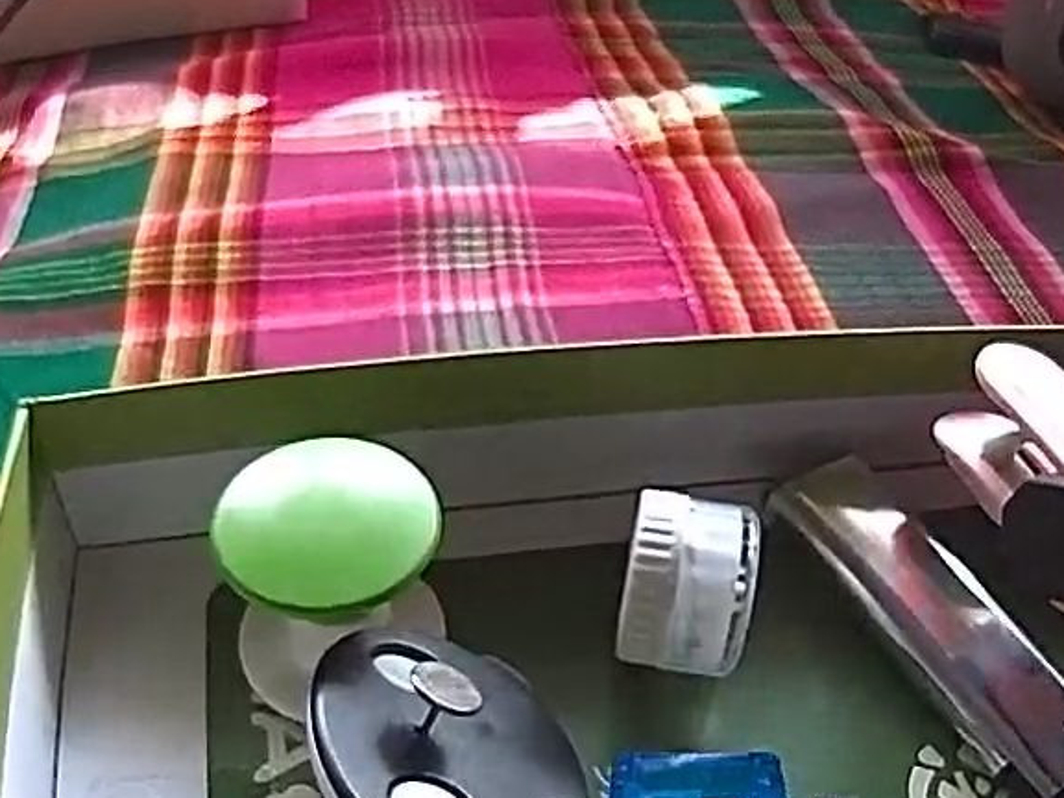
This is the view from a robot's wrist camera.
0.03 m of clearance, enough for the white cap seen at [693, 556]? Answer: yes
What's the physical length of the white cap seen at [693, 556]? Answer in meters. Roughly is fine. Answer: 0.03 m
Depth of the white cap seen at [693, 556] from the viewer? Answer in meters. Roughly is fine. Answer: 0.17 m
